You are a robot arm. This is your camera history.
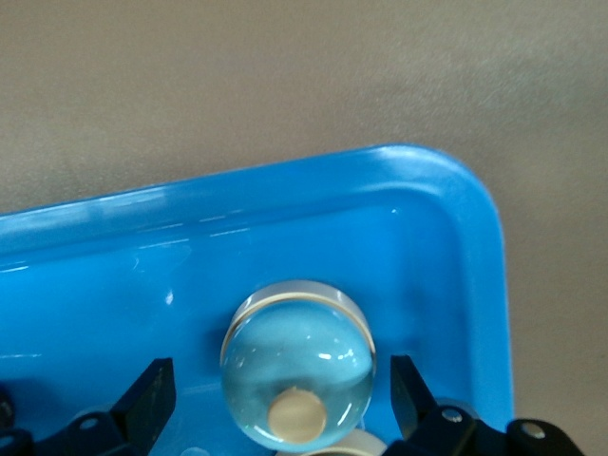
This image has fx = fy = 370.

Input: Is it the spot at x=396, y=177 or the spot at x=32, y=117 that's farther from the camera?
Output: That's the spot at x=32, y=117.
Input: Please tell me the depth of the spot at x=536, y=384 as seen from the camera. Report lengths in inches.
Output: The camera is 6.5 inches from the spot at x=536, y=384.
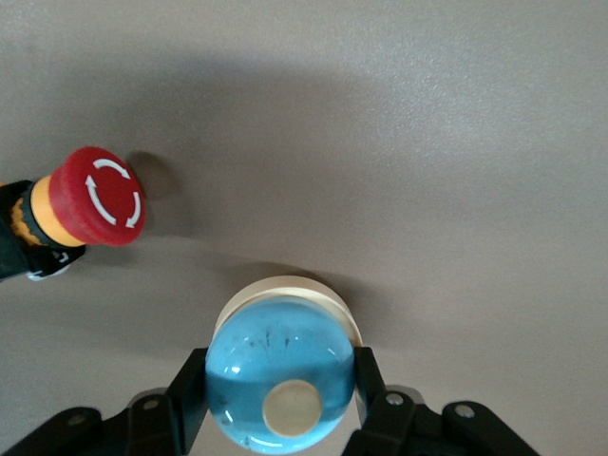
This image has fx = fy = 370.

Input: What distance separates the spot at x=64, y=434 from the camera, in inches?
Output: Depth: 3.8 inches.
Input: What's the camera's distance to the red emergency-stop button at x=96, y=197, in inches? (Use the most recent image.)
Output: 5.1 inches.
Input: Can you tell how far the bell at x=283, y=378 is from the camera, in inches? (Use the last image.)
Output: I'd say 4.8 inches.
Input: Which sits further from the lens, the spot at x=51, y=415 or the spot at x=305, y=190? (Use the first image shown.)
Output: The spot at x=51, y=415 is further.
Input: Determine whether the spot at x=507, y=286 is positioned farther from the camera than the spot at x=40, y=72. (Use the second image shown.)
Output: yes
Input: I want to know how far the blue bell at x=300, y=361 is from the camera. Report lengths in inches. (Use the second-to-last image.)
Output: 4.9 inches, roughly.
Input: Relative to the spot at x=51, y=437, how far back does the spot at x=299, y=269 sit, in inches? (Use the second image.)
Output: Looks like 2.8 inches.
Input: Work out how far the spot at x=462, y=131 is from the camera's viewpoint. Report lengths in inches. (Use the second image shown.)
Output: Looks like 5.7 inches.
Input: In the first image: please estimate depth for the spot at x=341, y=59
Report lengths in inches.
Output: Somewhere near 5.4 inches.
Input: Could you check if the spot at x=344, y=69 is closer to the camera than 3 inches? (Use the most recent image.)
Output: no
